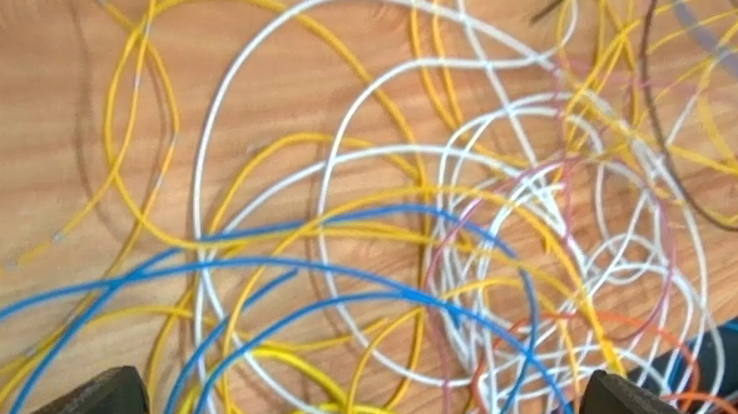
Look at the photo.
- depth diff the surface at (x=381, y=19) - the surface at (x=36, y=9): 0.061 m.
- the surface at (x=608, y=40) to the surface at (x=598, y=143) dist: 0.052 m.
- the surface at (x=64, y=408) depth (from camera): 0.117 m.
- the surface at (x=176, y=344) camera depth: 0.229 m.
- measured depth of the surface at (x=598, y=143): 0.325 m.
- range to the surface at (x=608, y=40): 0.350 m.
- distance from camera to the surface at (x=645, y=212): 0.337 m.
